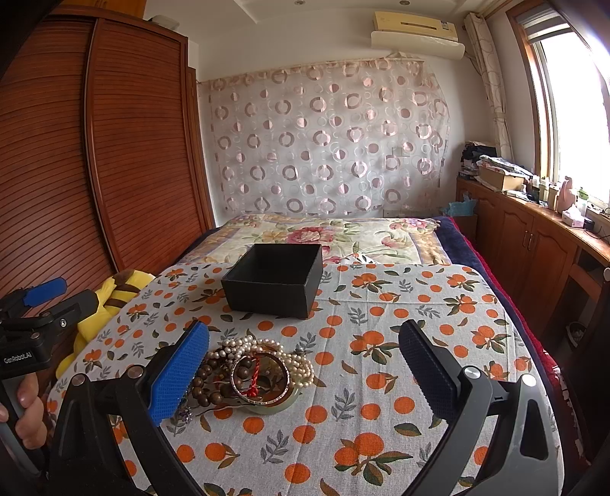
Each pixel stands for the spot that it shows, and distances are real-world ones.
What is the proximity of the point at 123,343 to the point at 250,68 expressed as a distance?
2.411 m

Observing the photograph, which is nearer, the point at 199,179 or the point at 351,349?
the point at 351,349

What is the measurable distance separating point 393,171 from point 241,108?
1.544 m

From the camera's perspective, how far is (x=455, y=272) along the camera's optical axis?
1.207 ft

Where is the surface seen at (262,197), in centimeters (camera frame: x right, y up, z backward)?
(-40.2, 58.7, -224.5)

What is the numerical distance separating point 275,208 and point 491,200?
1.929 metres

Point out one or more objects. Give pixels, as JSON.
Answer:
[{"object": "stiff bangle", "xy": [263, 376]}, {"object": "box", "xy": [274, 281]}]

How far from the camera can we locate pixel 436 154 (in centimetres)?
172.8

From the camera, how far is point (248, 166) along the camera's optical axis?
2.124 meters

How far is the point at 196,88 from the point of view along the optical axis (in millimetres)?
1776

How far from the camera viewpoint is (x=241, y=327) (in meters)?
0.313

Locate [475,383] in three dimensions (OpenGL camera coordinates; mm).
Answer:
(56, -41, -53)

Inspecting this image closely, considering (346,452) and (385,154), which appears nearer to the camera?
(346,452)

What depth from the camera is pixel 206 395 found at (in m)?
0.201

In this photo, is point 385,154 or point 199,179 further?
point 385,154

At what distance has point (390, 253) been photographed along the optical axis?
39.82 inches

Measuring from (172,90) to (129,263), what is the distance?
974 mm

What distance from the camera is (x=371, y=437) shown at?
15.8 cm
